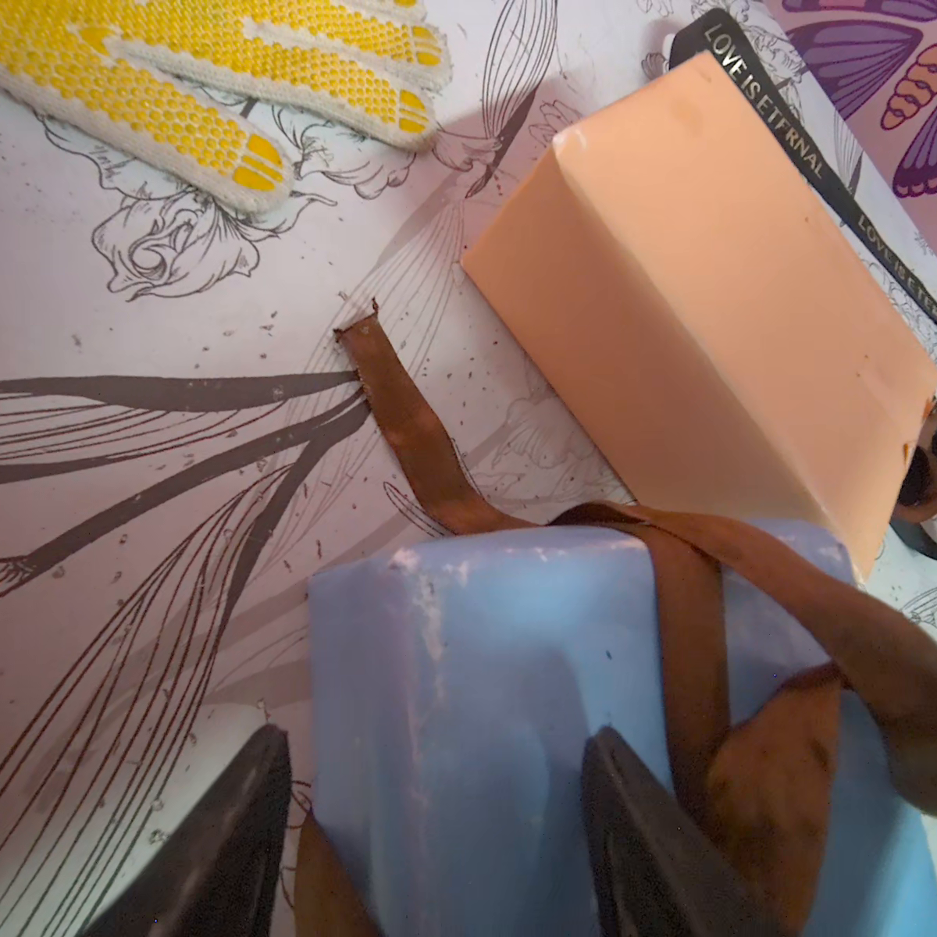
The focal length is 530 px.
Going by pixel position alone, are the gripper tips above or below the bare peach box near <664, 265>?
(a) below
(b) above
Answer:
a
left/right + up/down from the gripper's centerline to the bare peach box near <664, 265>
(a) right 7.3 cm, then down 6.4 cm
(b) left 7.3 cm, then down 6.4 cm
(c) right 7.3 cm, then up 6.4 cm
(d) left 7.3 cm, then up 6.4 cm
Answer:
c
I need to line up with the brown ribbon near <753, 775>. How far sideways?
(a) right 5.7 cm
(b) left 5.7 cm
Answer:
a
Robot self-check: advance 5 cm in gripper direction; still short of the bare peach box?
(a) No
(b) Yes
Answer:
b
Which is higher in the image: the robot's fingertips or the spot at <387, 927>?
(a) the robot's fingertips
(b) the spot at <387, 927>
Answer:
a
